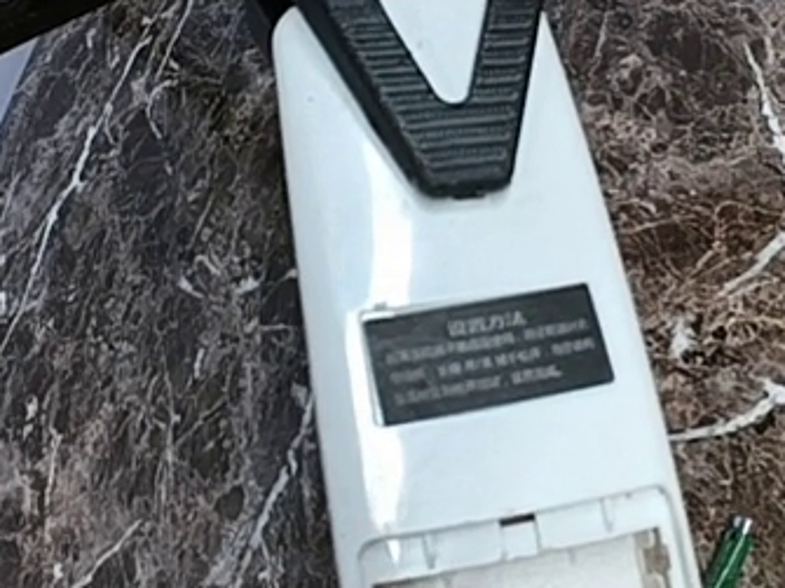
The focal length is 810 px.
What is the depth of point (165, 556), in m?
0.340
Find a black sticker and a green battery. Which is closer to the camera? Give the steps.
Black sticker: at (528, 345), depth ≈ 12.0 cm
Green battery: at (734, 554), depth ≈ 23.0 cm
Compare the depths: 12.0 < 23.0
Closer: black sticker
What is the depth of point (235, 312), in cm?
40.1
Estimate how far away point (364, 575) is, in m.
0.106
